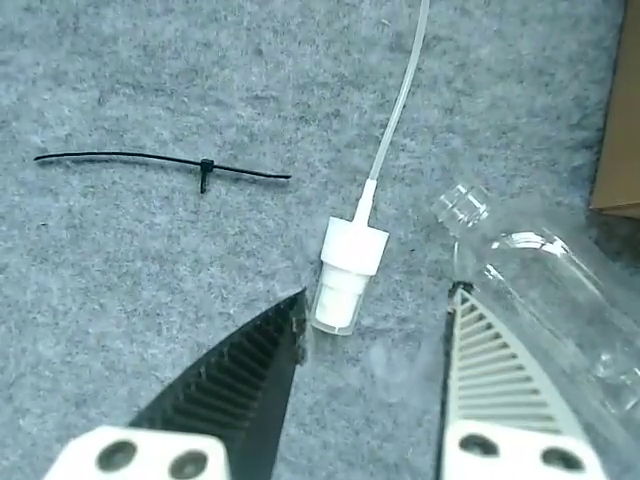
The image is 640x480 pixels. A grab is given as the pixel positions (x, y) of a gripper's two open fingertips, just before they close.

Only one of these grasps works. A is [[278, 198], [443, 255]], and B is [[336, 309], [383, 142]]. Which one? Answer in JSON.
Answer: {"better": "A", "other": "finger_hits_object"}

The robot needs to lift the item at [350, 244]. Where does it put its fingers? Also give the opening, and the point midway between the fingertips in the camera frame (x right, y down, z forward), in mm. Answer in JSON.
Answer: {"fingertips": [[296, 243], [408, 271]], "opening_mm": 45, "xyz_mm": [12, 7, 175]}

